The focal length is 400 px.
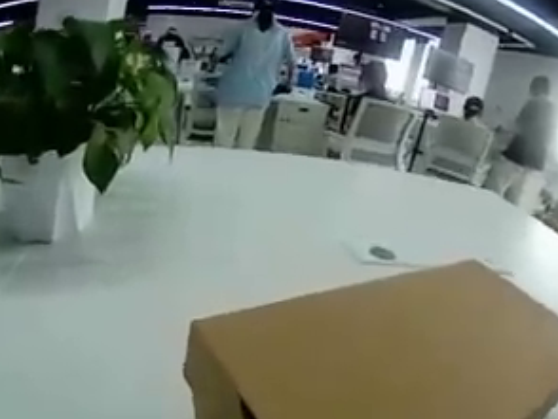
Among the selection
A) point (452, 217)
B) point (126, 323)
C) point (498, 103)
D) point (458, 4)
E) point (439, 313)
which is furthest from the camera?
point (498, 103)

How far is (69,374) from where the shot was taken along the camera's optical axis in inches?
10.92

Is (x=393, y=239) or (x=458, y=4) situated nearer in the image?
(x=393, y=239)

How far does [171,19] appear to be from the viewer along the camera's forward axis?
568.2 centimetres

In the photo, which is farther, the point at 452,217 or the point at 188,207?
the point at 452,217

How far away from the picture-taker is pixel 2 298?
0.357 m

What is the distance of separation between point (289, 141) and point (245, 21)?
0.981 m

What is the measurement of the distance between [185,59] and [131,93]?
499.5cm

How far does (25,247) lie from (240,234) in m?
0.305

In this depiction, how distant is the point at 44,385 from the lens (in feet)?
0.853

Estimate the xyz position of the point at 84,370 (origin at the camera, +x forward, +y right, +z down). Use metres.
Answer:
(0.284, -0.166, 0.121)

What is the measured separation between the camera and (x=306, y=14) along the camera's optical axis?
5709 millimetres

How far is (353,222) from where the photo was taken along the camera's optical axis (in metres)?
0.669

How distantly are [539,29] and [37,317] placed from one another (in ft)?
18.091

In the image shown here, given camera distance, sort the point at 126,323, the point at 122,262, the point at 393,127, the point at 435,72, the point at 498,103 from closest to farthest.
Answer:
the point at 126,323 < the point at 122,262 < the point at 393,127 < the point at 435,72 < the point at 498,103

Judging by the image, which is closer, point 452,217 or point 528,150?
point 452,217

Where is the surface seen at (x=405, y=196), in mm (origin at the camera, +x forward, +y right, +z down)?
(883, 284, -37)

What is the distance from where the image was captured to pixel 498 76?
16.234ft

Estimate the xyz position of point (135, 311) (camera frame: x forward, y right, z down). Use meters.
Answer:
(0.368, -0.143, 0.093)

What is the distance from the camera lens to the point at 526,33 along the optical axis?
4.250 metres

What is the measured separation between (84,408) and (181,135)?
2.974 meters

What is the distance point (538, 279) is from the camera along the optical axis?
0.591 metres

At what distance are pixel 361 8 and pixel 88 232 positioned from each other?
6.274 metres
